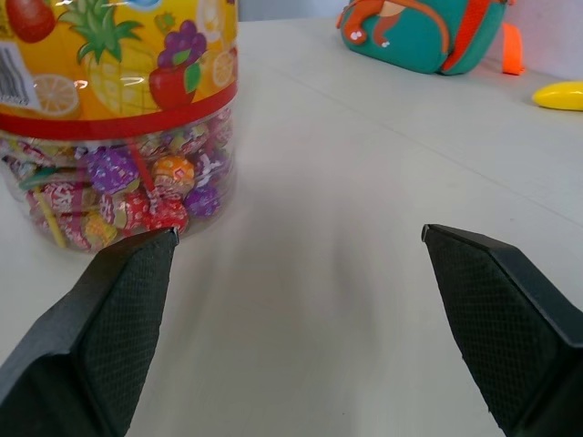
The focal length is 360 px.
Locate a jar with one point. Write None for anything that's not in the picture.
(118, 137)
